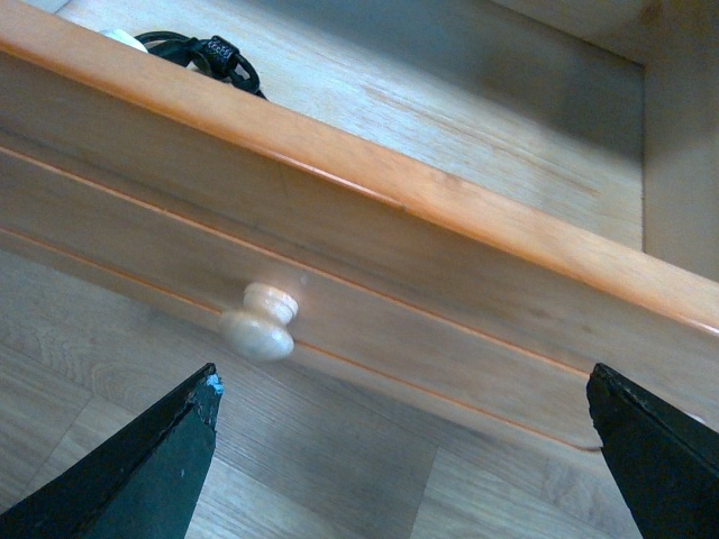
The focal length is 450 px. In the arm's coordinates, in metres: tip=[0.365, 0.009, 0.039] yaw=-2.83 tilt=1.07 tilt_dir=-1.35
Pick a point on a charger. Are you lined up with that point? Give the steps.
Charger: at (196, 52)
Where the gripper would land if lowered vertically: (292, 500)
Error right in the image: about -0.083 m
Error up in the image: about 0.167 m
Image right, in the arm's axes = (cos(yaw), sin(yaw)) = (cos(-2.83), sin(-2.83)) = (-0.952, -0.307)
Image up, in the arm's axes = (-sin(yaw), cos(yaw)) = (0.307, -0.952)
Move = error right * image right + error up * image up = -0.083 * (-0.952, -0.307) + 0.167 * (0.307, -0.952) = (0.130, -0.134) m
New position = tip + move = (0.365, 0.009) + (0.130, -0.134) = (0.495, -0.125) m
Length of the move = sqrt(0.130^2 + (-0.134)^2) = 0.187 m
Lined up (within 0.02 m)? 0.187 >= 0.02, so no
